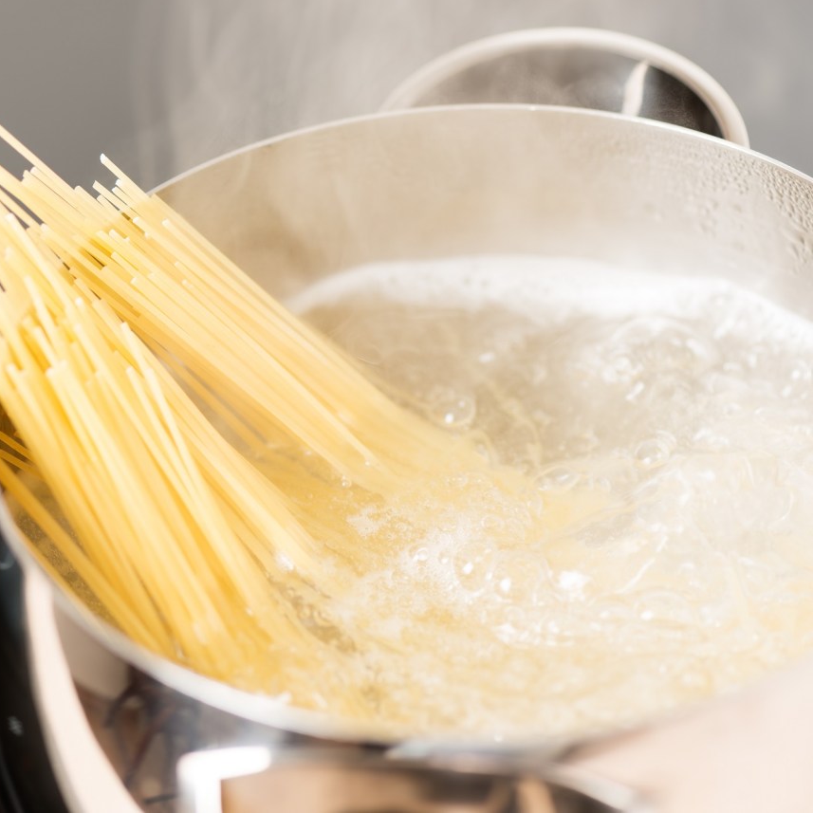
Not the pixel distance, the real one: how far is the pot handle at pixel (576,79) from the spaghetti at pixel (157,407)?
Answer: Best guess: 20.0 centimeters.
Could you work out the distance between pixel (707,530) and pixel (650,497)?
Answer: Straight line: 1.7 centimeters.
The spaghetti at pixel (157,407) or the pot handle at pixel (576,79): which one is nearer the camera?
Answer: The spaghetti, I think.
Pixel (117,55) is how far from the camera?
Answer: Maybe 56.0 centimeters.
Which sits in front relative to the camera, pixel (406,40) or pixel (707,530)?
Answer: Pixel (707,530) is closer.
